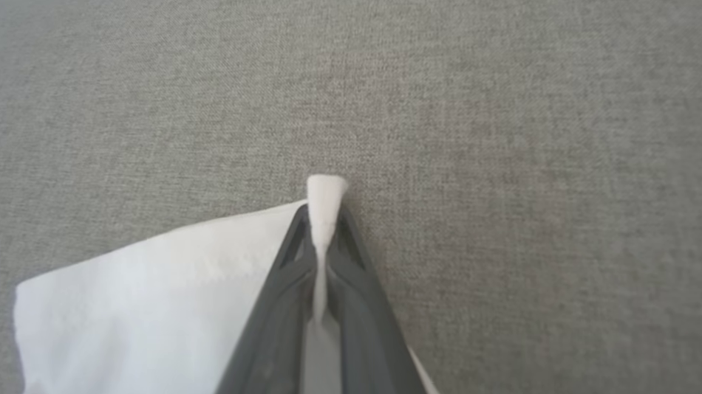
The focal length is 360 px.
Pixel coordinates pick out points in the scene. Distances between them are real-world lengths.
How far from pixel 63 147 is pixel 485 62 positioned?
15.1 cm

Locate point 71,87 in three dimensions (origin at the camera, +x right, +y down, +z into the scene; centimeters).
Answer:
(-11.5, -4.5, 14.4)

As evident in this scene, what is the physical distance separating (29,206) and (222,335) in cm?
9.5

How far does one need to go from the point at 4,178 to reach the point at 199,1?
0.10 metres

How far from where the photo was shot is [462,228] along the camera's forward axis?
91 millimetres

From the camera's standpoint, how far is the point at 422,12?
11.8cm

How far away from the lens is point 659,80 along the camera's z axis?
0.09m

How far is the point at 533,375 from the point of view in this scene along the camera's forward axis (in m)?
0.08

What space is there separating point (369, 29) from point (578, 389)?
11.3 centimetres

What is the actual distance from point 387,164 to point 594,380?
6.7 centimetres

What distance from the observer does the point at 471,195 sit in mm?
94

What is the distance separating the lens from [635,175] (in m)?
0.09

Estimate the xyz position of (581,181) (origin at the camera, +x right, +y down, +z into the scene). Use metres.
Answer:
(0.055, -0.004, 0.089)

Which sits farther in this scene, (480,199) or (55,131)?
(55,131)

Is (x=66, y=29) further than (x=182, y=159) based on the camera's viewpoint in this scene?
Yes

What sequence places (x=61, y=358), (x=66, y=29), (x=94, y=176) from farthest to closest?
(x=66, y=29) > (x=94, y=176) > (x=61, y=358)

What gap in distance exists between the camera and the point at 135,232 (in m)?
0.11

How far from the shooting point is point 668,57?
0.10 meters

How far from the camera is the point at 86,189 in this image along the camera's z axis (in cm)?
12.2

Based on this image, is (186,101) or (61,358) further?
(186,101)

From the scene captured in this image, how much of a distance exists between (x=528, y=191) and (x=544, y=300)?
26 millimetres

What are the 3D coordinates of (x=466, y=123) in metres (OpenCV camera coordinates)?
(0.031, -0.020, 0.101)

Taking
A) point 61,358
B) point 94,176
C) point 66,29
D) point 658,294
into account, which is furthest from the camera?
point 66,29
